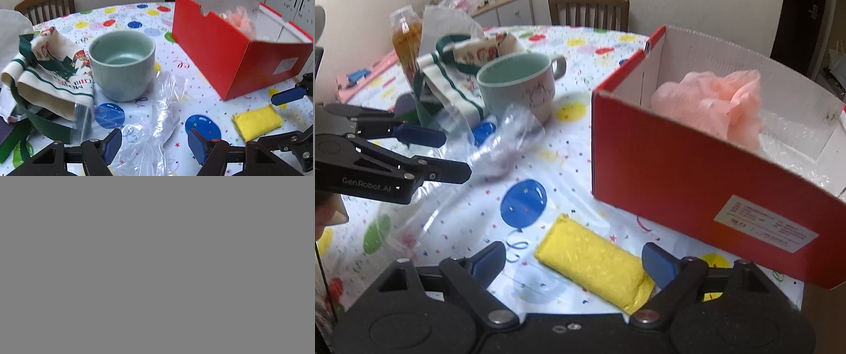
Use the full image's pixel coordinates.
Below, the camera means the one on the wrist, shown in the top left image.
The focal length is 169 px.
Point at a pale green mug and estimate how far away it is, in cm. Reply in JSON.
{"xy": [122, 67], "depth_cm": 17.9}
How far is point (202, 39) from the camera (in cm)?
26.3
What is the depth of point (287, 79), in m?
0.30
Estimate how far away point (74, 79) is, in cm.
24.0
